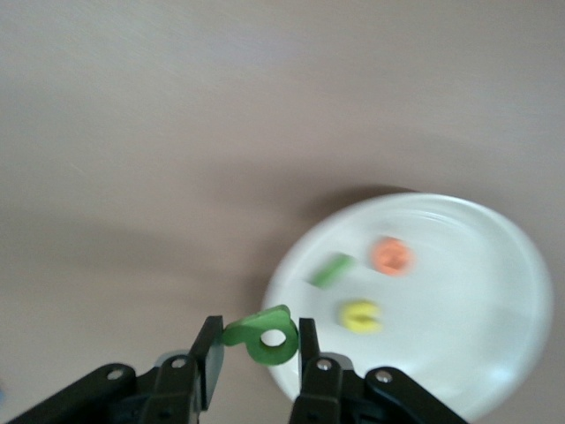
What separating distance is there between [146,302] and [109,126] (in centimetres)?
13.1

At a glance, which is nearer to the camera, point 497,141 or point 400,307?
point 497,141

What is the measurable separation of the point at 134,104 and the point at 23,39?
0.241 ft

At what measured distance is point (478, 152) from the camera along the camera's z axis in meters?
0.237

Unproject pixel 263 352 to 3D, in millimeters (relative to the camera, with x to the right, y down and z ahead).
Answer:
(-9, 62, 152)

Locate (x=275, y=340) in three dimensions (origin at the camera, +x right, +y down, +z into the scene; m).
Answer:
(-0.005, 0.077, 0.206)

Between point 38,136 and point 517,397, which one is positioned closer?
point 38,136

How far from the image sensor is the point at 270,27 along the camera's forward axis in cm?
21.1

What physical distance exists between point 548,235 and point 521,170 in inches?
2.32

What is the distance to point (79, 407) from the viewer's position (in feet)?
0.312

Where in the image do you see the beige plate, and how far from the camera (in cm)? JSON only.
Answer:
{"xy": [459, 291], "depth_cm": 26.0}

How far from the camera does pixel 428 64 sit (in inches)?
8.66

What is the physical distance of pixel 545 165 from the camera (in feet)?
0.792

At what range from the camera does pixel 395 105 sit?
22.6 centimetres

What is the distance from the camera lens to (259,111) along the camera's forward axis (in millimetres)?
224

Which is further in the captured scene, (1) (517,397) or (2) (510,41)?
(1) (517,397)

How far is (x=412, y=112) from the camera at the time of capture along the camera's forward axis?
0.228 meters

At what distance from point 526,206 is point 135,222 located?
28.5 cm
